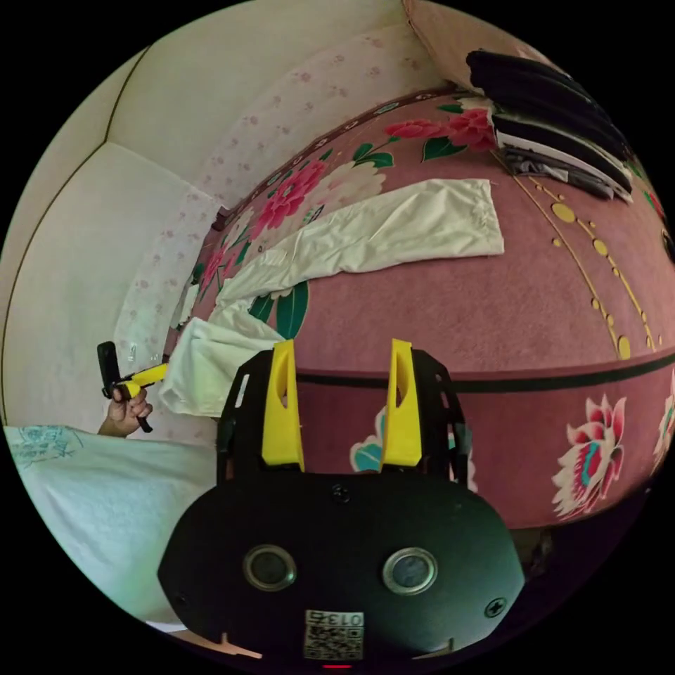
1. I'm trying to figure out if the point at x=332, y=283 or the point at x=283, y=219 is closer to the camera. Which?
the point at x=332, y=283
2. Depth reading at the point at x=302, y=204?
84.4 cm
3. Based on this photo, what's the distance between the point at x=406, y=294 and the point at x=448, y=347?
14.7 cm
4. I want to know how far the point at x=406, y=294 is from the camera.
40.3 cm
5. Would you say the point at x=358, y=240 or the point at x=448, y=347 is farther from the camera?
the point at x=358, y=240
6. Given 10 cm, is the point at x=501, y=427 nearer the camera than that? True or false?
false
